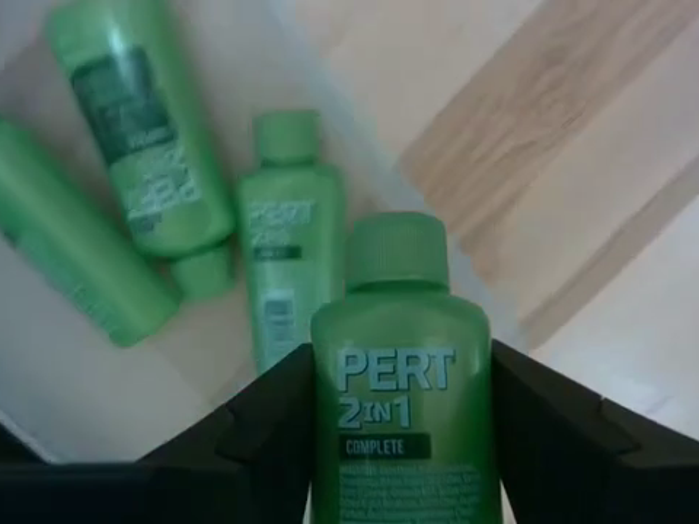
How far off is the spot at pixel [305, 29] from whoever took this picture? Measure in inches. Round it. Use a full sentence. The camera is separated from the spot at pixel [305, 29] by 7 in.
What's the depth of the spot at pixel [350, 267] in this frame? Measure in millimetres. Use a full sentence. Looking through the camera, the spot at pixel [350, 267] is about 100 mm away.
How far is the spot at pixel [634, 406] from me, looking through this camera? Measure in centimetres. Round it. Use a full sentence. The camera sees the spot at pixel [634, 406] at a depth of 24 cm.
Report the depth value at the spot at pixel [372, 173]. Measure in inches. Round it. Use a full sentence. From the lens, the spot at pixel [372, 173] is about 8 in away.
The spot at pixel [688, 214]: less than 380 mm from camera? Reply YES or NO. YES
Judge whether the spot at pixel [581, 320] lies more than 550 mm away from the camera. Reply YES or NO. NO
